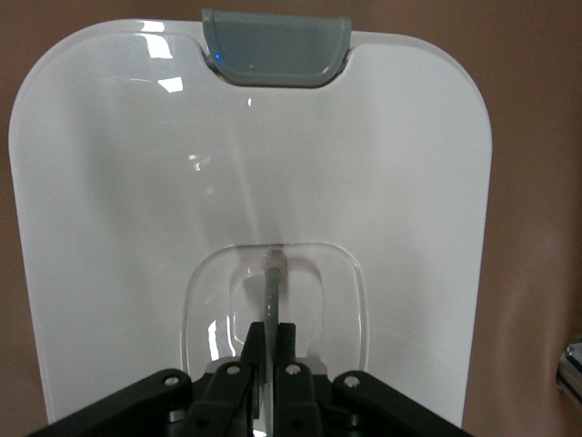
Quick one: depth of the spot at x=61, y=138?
~148 millimeters.
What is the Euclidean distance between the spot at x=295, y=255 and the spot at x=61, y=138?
~113 millimeters.
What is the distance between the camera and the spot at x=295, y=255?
~167 millimeters.
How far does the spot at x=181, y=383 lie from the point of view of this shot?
~110 millimeters.
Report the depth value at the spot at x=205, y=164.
~154 millimeters.
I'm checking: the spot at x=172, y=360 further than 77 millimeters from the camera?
Yes.
